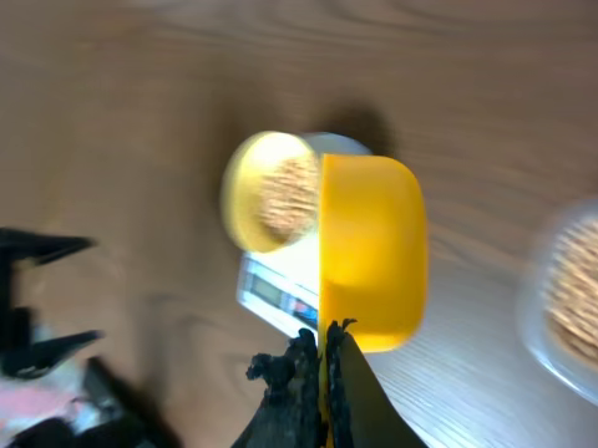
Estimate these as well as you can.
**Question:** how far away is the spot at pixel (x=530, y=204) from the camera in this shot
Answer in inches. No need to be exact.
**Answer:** 13in.

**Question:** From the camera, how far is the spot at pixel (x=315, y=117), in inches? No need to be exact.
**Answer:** 18in.

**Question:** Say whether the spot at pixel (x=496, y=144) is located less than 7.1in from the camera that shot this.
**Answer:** Nope.

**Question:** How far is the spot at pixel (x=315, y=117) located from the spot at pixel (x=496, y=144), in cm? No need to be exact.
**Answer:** 21cm.

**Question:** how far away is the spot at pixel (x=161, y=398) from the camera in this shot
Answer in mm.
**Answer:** 624mm.

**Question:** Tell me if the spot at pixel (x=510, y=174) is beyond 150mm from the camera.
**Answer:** Yep.

